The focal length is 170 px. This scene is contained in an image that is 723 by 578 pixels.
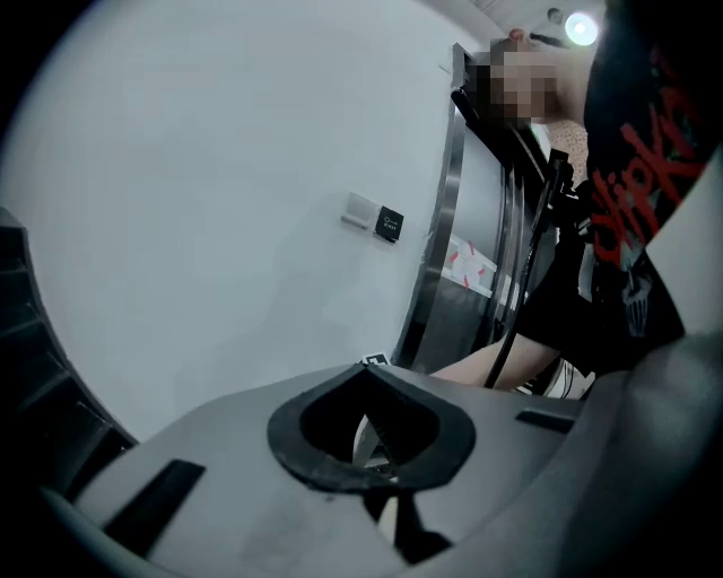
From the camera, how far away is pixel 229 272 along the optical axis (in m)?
0.375

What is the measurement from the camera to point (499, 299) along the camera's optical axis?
1.116 m

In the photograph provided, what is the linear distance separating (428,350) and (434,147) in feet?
3.373

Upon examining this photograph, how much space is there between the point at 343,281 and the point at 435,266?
0.325m

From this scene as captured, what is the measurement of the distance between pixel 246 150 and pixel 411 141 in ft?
1.856

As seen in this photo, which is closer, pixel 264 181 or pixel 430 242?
pixel 264 181

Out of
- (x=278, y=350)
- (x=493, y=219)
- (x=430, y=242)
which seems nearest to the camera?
(x=278, y=350)

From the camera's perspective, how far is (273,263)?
0.416 metres

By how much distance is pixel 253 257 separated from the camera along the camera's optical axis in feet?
1.293

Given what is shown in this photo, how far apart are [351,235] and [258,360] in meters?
0.457

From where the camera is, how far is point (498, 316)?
46.56 inches

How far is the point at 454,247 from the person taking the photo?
923mm

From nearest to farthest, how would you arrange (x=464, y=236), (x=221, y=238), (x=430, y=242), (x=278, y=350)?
(x=221, y=238) < (x=278, y=350) < (x=430, y=242) < (x=464, y=236)

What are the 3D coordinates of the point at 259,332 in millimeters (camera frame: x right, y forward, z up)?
(-285, 419, -126)

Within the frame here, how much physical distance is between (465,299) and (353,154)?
103.2 cm

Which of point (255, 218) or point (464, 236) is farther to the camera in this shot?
point (464, 236)

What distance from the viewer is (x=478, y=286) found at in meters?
1.064

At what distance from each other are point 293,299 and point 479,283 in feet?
3.909

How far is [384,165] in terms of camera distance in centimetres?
49.5

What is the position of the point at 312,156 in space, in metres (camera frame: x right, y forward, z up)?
(-0.145, 0.410, 0.377)

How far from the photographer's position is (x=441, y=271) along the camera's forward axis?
580mm

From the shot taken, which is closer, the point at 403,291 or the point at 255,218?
the point at 255,218

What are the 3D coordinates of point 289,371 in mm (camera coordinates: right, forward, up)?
(-220, 459, -257)
